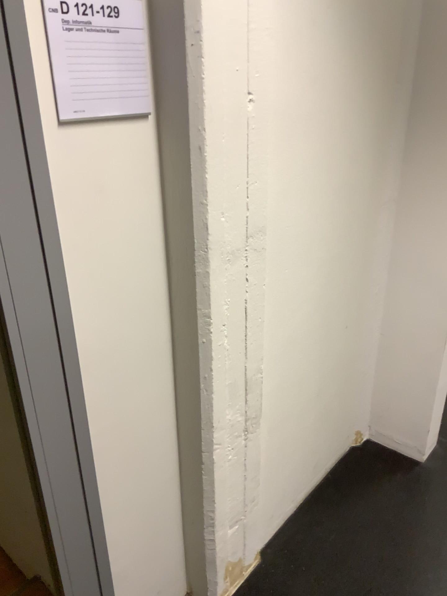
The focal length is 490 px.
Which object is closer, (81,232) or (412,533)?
(81,232)

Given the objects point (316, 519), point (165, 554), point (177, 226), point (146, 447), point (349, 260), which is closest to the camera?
point (177, 226)

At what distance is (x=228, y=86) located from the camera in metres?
1.01

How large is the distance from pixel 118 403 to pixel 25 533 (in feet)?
2.84

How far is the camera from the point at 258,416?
1495 mm

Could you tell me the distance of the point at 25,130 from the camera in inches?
32.6

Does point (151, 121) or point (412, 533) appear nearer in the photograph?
point (151, 121)

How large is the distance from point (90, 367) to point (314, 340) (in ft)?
2.77

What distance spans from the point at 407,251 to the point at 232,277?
967 millimetres

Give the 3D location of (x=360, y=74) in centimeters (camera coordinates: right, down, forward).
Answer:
(41, -64, 145)

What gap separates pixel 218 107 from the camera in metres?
1.01

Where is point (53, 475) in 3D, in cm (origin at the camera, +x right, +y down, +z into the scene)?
(-37, 41, 108)

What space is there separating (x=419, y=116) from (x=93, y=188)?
1.24 meters

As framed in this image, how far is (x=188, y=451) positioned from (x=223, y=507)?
25 centimetres

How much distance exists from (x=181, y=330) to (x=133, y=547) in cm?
64

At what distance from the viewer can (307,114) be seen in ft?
4.23

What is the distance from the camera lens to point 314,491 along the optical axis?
1.99 m

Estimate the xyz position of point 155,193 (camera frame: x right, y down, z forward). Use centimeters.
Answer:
(-15, -22, 110)

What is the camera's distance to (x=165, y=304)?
4.00ft

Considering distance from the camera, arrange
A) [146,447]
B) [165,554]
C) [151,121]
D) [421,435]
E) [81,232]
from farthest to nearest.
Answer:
[421,435] > [165,554] > [146,447] > [151,121] > [81,232]

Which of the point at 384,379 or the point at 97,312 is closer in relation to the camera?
the point at 97,312

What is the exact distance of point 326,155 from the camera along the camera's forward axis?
1423 millimetres

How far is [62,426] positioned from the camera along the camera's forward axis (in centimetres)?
106
